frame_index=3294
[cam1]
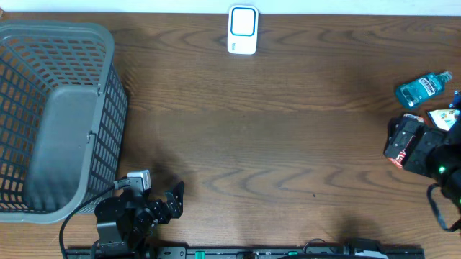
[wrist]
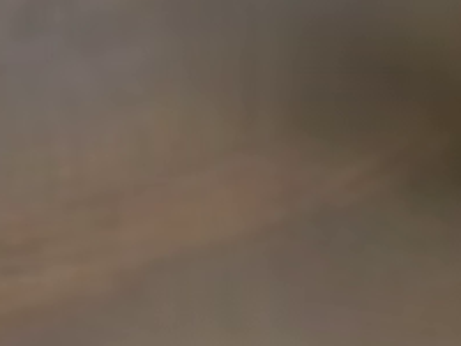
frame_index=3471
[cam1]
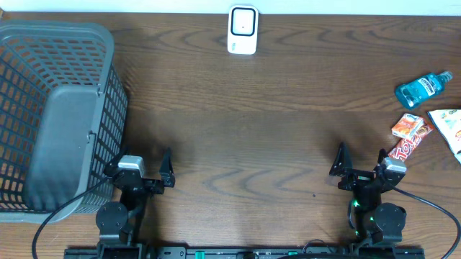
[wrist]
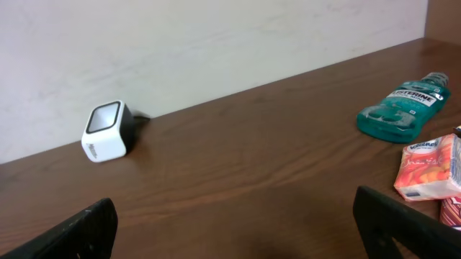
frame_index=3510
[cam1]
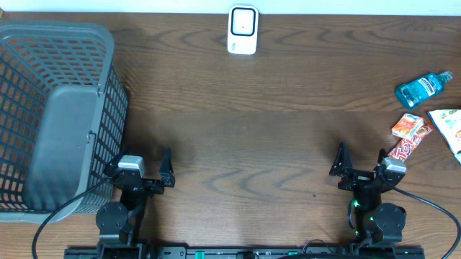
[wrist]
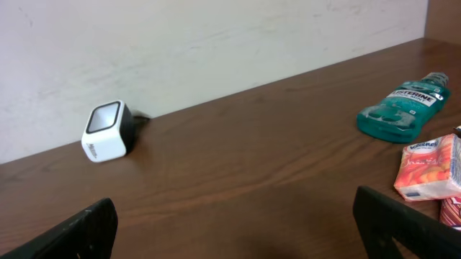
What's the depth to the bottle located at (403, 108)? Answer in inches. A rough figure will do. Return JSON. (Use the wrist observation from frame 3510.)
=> {"answer_in": 13}
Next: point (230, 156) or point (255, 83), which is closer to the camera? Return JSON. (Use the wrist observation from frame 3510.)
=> {"answer": "point (230, 156)"}
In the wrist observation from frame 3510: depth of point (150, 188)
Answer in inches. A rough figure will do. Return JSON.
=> {"answer_in": 15}
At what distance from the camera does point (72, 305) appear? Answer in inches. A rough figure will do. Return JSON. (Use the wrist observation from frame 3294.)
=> {"answer_in": 21}
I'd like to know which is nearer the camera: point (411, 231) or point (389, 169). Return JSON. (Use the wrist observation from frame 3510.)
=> {"answer": "point (411, 231)"}
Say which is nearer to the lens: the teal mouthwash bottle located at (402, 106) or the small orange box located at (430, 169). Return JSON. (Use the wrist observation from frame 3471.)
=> {"answer": "small orange box"}
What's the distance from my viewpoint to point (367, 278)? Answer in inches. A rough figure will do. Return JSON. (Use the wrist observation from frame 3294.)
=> {"answer_in": 19}
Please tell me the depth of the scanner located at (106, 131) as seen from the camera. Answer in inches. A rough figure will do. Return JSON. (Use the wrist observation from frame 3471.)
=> {"answer_in": 19}
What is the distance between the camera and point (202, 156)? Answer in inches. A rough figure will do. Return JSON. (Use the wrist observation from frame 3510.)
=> {"answer_in": 17}
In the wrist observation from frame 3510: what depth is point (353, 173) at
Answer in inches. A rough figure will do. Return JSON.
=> {"answer_in": 12}
